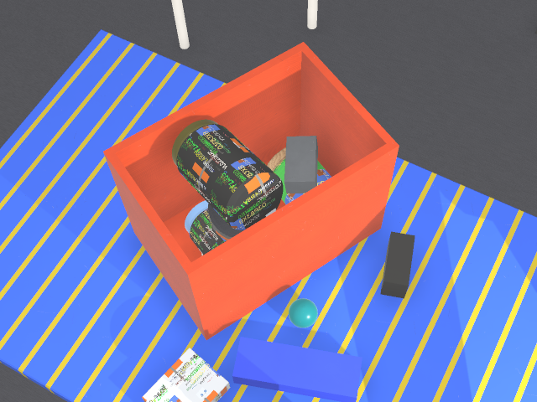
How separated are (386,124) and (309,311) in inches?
46.46

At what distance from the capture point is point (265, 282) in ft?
3.38

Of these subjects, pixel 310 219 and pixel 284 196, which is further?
pixel 284 196

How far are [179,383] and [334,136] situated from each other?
39.2cm

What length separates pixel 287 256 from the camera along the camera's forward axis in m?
1.00

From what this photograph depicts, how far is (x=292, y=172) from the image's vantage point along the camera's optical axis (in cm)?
105.7

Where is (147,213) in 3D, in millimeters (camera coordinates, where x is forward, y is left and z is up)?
(909, 141, -15)

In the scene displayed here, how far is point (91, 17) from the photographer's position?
92.46 inches

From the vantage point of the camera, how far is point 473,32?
2283 millimetres

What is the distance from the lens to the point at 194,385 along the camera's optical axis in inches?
39.58

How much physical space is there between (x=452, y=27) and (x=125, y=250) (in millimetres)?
1501

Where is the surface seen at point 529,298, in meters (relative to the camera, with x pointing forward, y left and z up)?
(1.080, -0.361, -0.135)

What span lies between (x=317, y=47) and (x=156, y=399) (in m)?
1.48

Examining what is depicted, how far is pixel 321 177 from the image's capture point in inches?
43.12

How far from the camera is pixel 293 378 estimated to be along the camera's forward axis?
3.285 feet

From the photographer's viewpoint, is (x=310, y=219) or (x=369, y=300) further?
(x=369, y=300)

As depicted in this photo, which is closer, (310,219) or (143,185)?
(310,219)
